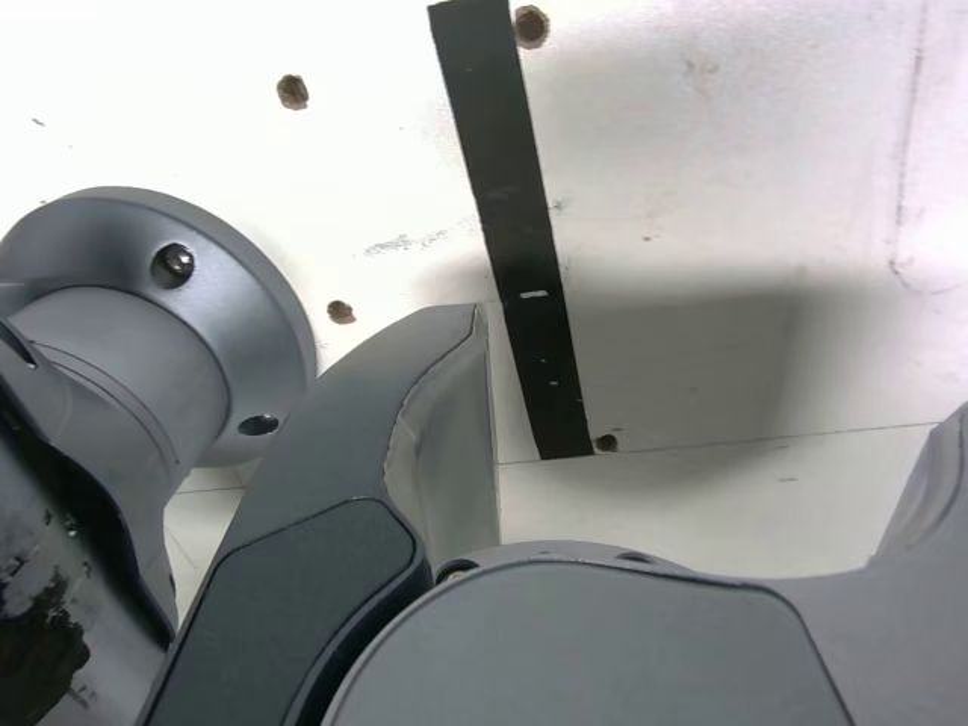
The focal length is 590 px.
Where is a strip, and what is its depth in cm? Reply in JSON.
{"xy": [472, 29], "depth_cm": 14.4}
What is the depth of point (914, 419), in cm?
19.4
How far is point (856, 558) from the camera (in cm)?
23.3
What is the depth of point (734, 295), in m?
0.18
